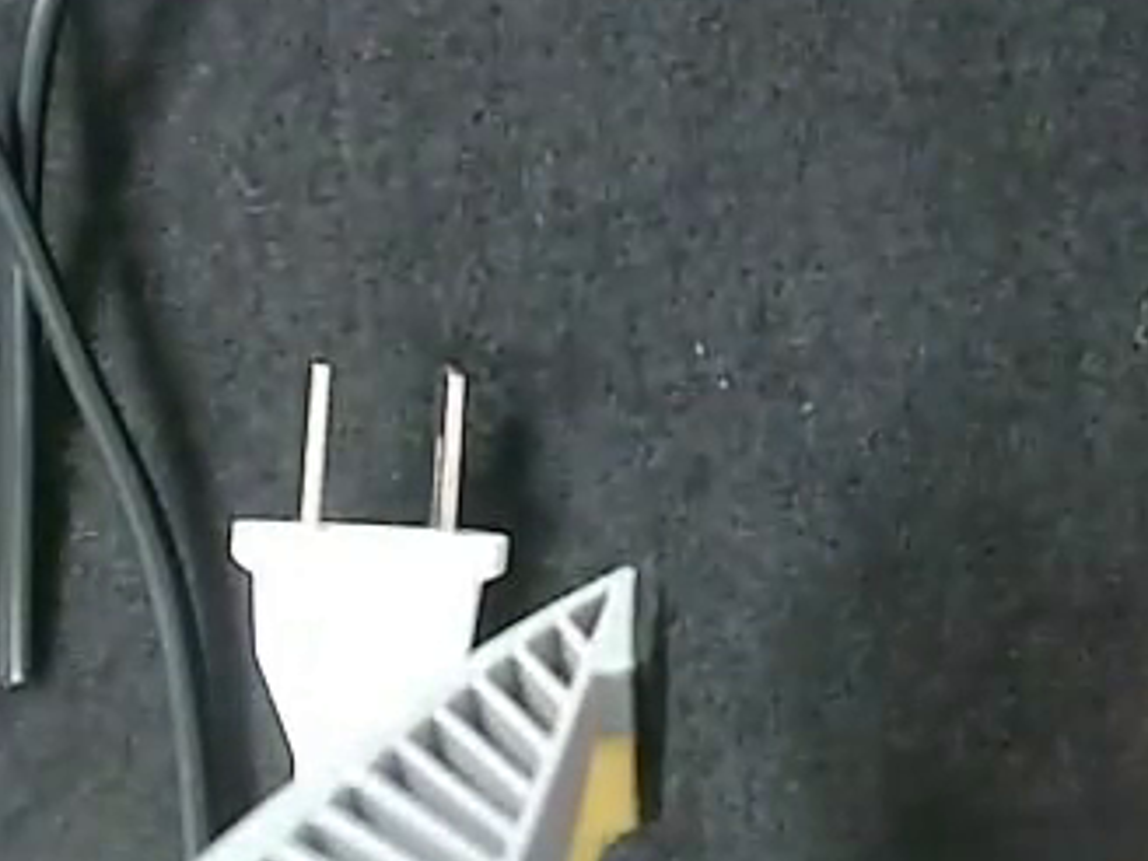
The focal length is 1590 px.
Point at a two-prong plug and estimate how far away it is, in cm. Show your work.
Location: (369, 579)
Endpoints: (249, 584), (459, 529)
Span in the image = sqrt((459 - 249)**2 + (584 - 529)**2) = 217 px
Real span ~ 1.9 cm
Depth = focal length * real span / span in the image = 1590 * 1.9 / 217 = 13.9 cm
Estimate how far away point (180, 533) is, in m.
0.164
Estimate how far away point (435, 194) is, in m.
0.166
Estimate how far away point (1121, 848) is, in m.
0.136
